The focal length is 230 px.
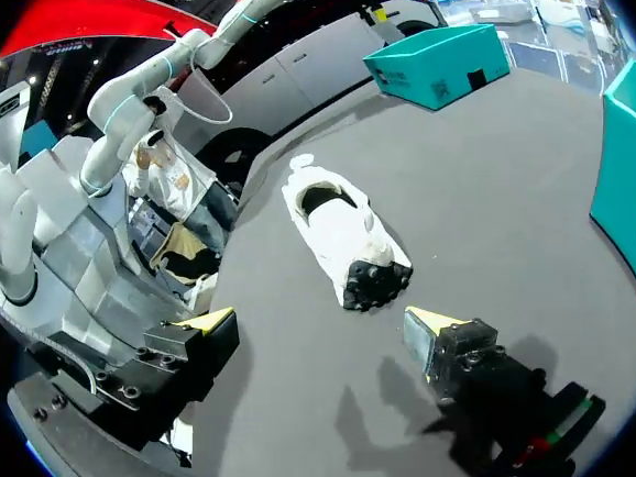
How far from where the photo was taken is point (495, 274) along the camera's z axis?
0.180 m

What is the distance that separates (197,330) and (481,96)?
612 millimetres

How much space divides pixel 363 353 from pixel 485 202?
228 millimetres

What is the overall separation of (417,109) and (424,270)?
0.440 metres

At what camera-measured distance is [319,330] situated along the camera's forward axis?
26.7cm

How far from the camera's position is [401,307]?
0.746ft

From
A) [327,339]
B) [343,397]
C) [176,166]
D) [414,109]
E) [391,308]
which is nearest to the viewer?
[343,397]

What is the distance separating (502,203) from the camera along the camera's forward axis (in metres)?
0.214

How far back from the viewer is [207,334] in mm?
84

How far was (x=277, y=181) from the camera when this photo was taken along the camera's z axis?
0.662 metres

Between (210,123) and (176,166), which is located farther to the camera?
(210,123)

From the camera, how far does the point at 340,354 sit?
0.230m

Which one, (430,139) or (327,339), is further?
(430,139)

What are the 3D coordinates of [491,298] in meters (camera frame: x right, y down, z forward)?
(0.163, 0.058, 0.170)

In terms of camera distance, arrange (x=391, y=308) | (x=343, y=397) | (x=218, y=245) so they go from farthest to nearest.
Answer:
1. (x=218, y=245)
2. (x=391, y=308)
3. (x=343, y=397)

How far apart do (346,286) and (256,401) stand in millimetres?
197

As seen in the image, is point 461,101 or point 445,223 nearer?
point 445,223

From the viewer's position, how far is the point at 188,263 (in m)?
1.777

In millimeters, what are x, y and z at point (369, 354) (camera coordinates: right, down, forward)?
(52, 119, 213)

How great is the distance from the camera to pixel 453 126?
1.152 feet

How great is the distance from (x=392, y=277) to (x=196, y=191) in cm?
125.4

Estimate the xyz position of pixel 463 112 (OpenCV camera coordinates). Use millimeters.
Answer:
(301, -256, 358)

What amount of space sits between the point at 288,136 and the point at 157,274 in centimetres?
93.8
